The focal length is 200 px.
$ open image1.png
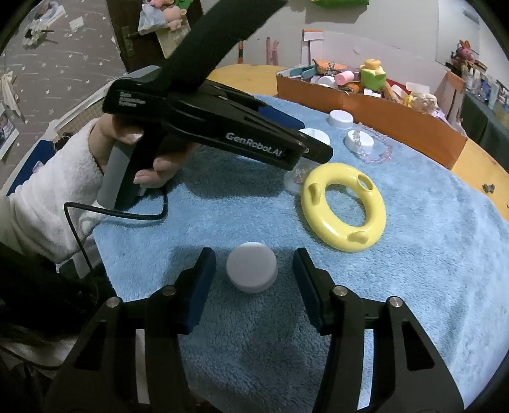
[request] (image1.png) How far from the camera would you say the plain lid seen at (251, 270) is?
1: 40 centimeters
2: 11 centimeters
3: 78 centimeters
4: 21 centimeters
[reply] 2
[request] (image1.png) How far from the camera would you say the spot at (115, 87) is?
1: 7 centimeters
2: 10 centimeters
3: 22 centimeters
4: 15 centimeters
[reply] 1
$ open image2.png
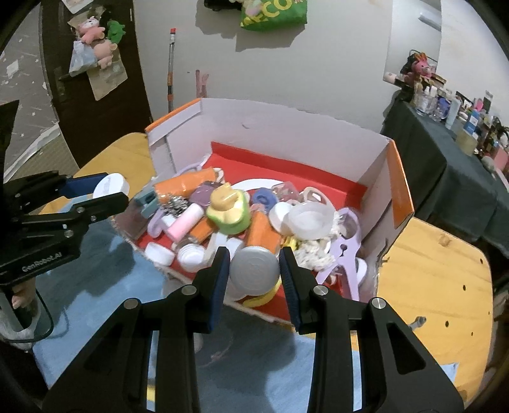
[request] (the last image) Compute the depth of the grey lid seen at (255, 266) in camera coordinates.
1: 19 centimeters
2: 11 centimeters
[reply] 2
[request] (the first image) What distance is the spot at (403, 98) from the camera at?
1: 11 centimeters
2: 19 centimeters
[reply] 2
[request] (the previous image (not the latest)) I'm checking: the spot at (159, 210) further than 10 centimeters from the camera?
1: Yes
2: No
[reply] 1
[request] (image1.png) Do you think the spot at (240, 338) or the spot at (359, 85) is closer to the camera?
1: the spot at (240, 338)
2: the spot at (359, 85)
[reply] 1
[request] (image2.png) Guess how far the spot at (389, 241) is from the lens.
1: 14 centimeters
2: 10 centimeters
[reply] 1
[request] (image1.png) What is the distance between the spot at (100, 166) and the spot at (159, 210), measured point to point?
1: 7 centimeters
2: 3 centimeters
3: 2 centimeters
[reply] 1
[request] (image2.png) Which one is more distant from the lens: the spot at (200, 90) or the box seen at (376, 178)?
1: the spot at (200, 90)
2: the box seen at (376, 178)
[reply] 1
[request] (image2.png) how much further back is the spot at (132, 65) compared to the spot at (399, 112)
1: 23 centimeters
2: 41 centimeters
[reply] 2
